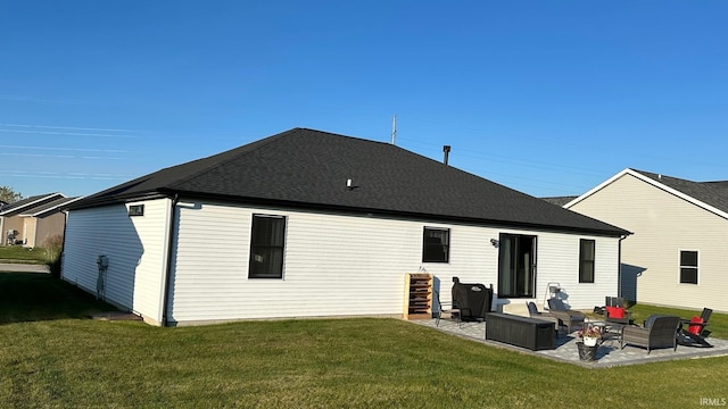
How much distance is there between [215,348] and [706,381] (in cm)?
838

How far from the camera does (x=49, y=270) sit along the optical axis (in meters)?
23.9

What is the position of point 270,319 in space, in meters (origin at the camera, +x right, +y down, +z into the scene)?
(-2.21, 2.71, 11.95)

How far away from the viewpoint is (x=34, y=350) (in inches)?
321

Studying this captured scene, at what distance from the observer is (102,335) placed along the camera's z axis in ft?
31.0

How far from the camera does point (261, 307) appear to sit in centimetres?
1184

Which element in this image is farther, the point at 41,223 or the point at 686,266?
the point at 41,223

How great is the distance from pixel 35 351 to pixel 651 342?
11535 millimetres

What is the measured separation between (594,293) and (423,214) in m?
8.24

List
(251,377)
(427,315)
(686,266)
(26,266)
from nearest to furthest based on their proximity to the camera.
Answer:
(251,377) < (427,315) < (686,266) < (26,266)

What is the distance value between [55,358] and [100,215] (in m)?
9.63

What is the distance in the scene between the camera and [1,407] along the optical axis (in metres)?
5.64

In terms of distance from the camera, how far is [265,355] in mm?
8586

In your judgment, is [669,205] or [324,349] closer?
[324,349]

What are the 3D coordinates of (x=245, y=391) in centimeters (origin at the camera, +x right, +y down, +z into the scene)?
(-152, 240, 652)

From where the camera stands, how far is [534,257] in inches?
651

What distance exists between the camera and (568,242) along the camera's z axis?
17.4 meters

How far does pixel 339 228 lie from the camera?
1295 centimetres

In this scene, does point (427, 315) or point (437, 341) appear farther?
point (427, 315)

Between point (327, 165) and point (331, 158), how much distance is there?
2.59ft

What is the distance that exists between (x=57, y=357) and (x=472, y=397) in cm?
623

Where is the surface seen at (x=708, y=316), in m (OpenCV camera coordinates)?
(8.33, 2.71, 12.30)

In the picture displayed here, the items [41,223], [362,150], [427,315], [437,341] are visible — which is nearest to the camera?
[437,341]
